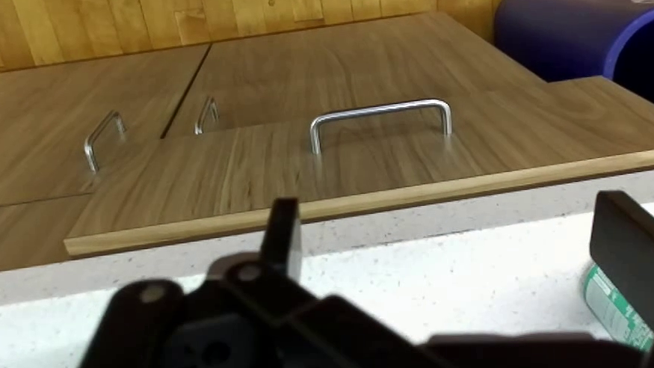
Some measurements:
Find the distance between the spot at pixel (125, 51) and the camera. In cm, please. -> It's about 107.7 centimetres away.
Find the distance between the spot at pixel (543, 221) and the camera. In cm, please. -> It's about 31.5 centimetres away.
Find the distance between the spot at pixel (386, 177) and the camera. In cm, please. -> It's about 37.1 centimetres away.
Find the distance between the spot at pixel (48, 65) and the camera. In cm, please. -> It's about 108.2 centimetres away.
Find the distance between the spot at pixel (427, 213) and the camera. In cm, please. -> It's about 34.0 centimetres away.
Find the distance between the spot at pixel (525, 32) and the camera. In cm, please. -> It's about 88.9 centimetres away.
